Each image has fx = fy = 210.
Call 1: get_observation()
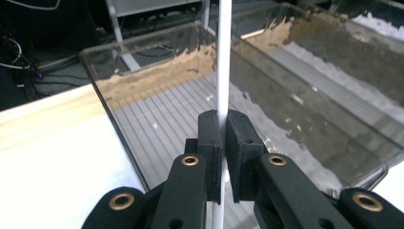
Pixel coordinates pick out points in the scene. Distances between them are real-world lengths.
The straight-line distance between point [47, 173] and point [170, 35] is 8in.
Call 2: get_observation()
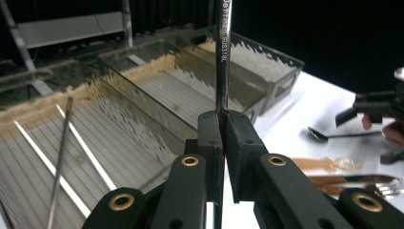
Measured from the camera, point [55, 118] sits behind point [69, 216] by 4in.
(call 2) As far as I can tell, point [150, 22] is 88in from the camera.
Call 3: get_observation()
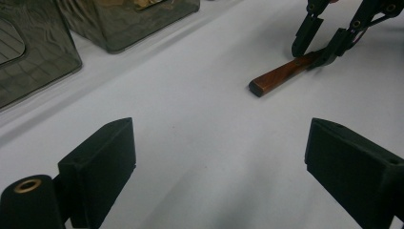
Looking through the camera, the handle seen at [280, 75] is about 8in away.
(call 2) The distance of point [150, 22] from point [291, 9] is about 63in.
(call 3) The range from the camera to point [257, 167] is 6in.
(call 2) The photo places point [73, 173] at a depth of 10in.
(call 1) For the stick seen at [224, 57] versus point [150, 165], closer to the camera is the stick seen at [224, 57].
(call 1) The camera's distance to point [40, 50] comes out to 50in.
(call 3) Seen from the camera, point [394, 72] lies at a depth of 9in.
